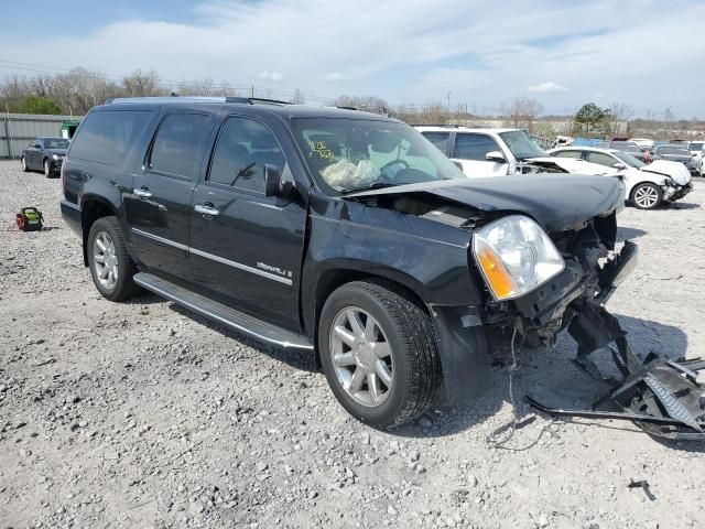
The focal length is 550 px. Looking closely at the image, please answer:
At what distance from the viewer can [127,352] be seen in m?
4.25

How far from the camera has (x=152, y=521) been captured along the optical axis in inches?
97.9

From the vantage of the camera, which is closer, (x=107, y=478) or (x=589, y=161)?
(x=107, y=478)

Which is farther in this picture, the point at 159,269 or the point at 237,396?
the point at 159,269

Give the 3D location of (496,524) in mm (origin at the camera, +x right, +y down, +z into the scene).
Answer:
(657, 1185, 2510)

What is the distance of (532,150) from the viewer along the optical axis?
1052 cm

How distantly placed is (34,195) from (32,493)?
547 inches

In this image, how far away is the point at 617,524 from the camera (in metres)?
2.49

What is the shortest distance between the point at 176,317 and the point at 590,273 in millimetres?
3483

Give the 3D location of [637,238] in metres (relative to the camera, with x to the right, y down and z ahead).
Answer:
(4.93, -0.45, 9.51)

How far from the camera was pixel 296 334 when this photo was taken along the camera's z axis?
3.63 metres

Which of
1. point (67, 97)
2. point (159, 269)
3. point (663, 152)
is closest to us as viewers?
point (159, 269)

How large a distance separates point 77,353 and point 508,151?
7.74 metres

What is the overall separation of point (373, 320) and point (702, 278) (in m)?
5.49

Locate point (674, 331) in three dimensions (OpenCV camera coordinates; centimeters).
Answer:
(282, 58, 481)

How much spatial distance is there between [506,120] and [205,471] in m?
40.5

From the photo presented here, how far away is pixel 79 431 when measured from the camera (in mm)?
3191

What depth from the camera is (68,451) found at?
3000 millimetres

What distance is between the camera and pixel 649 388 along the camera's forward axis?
3041 mm

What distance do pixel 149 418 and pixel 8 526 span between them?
968mm

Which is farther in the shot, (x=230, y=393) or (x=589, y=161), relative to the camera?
(x=589, y=161)

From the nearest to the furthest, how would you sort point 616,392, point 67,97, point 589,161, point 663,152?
point 616,392
point 589,161
point 663,152
point 67,97

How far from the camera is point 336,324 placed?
3.30 meters
